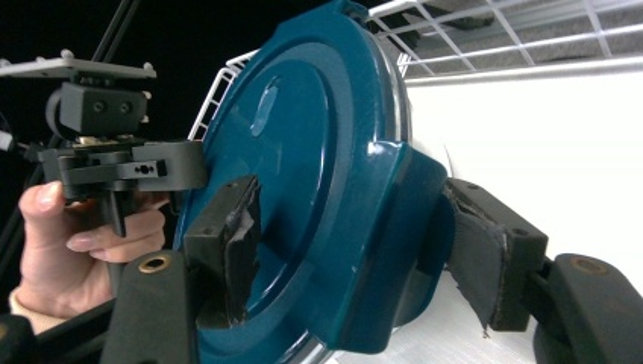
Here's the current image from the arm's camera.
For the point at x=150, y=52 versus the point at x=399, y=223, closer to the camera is the point at x=399, y=223.
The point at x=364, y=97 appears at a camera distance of 8.2 cm.
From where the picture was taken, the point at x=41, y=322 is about 22.8 cm away.
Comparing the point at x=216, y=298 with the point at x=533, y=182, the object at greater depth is the point at x=533, y=182.
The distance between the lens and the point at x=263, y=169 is 12.3 cm.
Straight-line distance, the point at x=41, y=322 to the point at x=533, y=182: 40.3 cm.
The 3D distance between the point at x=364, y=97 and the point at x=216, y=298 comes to 5.8 cm.
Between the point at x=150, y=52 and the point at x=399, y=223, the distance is 112.9 cm.
